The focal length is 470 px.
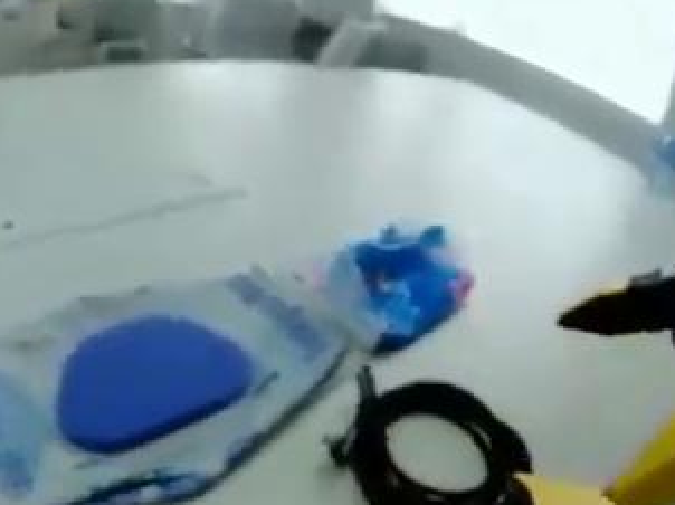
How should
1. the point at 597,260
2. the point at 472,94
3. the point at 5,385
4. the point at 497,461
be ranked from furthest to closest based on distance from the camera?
the point at 472,94 > the point at 597,260 > the point at 497,461 > the point at 5,385

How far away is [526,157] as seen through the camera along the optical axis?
933mm

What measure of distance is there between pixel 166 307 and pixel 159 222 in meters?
0.127

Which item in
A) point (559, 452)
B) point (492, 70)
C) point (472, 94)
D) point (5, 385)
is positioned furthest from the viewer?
point (492, 70)

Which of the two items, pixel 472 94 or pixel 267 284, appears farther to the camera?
pixel 472 94

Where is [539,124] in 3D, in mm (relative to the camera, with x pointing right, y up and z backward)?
(701, 430, -1469)

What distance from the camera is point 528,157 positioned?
3.080 feet

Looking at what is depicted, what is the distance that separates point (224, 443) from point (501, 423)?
16.9cm

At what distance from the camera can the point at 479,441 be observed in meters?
0.262

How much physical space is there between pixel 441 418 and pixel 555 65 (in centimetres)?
224.9

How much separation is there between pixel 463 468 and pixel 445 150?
61.3 cm

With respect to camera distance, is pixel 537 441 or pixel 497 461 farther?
pixel 537 441

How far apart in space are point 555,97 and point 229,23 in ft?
5.368

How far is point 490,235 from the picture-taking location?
1.726ft

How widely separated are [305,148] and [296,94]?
0.316 metres

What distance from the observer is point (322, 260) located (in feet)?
1.262

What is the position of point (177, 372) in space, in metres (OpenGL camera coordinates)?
(-0.083, -0.063, -0.234)

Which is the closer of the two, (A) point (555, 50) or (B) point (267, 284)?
(B) point (267, 284)

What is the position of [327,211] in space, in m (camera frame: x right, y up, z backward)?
(-0.009, 0.040, -0.466)

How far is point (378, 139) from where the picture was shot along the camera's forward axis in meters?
0.723

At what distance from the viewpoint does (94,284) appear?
0.287m

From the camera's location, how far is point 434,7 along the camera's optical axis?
2.338m

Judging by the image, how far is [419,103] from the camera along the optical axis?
1092mm
